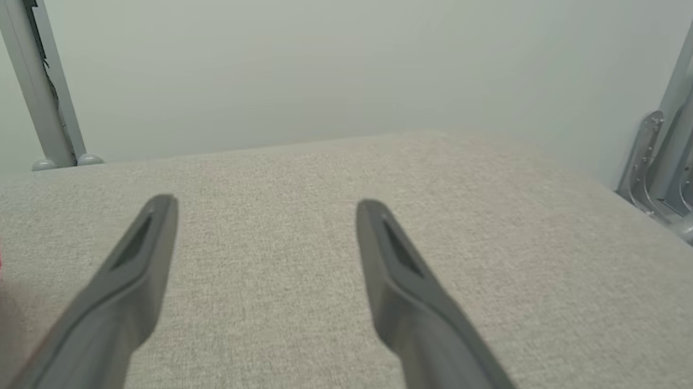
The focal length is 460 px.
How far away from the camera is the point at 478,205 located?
351 mm

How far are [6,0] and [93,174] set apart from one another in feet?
1.142

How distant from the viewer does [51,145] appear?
2.075ft

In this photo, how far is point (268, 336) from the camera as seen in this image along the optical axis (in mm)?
232

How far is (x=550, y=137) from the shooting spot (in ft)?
2.756

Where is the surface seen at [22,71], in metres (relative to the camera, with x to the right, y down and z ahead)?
(-0.449, -0.173, 0.565)

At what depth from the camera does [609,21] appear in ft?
2.442

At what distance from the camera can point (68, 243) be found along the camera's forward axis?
0.916 feet

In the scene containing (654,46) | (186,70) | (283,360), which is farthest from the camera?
(654,46)

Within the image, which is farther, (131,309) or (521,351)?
(521,351)

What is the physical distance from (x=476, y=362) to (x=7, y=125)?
74.3 cm

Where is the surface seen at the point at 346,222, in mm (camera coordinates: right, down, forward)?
(-1, 19, 320)

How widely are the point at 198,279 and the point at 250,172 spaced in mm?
143

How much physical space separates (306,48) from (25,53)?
0.393m

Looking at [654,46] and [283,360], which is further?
[654,46]

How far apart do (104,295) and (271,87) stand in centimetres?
62.9

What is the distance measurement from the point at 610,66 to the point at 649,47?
0.065 m

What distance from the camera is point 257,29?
2.035 ft

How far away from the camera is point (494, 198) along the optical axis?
0.360m

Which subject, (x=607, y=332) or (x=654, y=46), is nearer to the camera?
(x=607, y=332)

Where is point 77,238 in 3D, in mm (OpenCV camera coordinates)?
(-181, 30, 283)

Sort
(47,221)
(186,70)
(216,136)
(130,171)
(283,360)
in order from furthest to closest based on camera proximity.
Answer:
(216,136) → (186,70) → (130,171) → (47,221) → (283,360)

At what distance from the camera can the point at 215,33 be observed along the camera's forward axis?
60.8 cm
